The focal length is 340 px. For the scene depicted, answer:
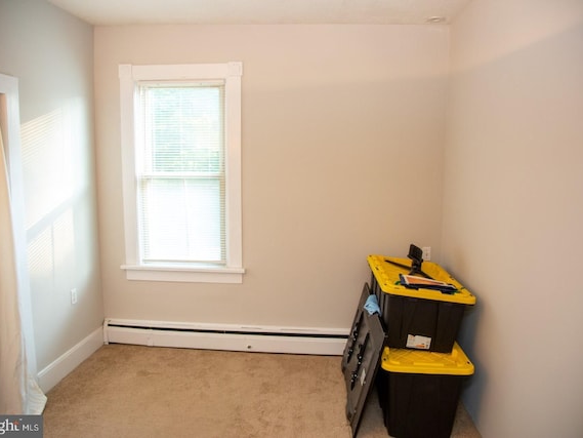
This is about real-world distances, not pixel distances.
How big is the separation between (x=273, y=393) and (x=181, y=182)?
1.79 meters

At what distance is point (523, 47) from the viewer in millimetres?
1609

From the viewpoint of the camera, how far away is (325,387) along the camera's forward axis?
2.41 metres

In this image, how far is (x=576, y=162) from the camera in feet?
4.22

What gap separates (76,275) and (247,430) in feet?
5.84

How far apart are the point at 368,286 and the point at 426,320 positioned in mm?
686

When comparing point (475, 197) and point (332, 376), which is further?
point (332, 376)

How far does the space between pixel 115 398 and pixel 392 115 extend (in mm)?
2833

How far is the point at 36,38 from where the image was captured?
227cm

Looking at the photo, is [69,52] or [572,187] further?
[69,52]

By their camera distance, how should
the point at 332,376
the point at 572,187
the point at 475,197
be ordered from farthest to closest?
the point at 332,376
the point at 475,197
the point at 572,187

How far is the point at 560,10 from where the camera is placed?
1363 mm

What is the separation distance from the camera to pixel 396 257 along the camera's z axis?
2701 mm

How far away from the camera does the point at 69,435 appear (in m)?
1.98

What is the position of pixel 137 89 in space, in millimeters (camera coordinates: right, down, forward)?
(-1259, -1060, 2821)

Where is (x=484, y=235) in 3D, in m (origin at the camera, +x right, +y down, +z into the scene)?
(1.14, 0.10, 1.98)

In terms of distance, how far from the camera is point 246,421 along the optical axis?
2.09m

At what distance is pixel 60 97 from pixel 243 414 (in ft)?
8.27

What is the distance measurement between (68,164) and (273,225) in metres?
1.60

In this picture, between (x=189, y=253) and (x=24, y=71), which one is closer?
(x=24, y=71)

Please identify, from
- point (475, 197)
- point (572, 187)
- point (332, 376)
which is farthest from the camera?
point (332, 376)

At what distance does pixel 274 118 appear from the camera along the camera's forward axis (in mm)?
2712

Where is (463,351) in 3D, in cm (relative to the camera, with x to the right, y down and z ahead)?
(111, 85, 216)
